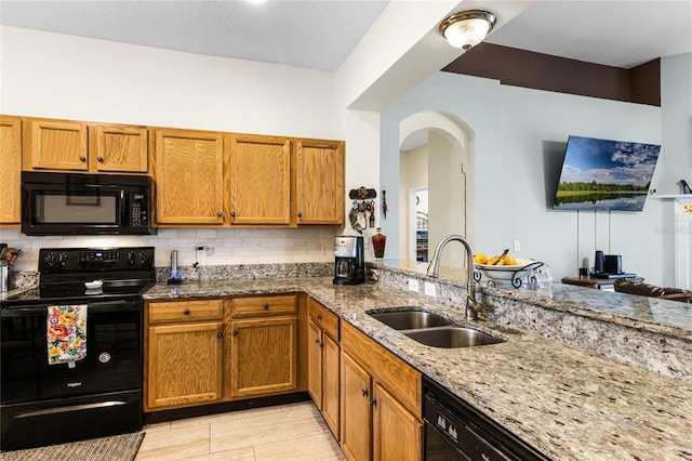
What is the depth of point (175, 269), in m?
3.248
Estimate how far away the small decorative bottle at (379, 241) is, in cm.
341.8
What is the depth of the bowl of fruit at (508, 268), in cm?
198.0
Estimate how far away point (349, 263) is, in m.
3.148
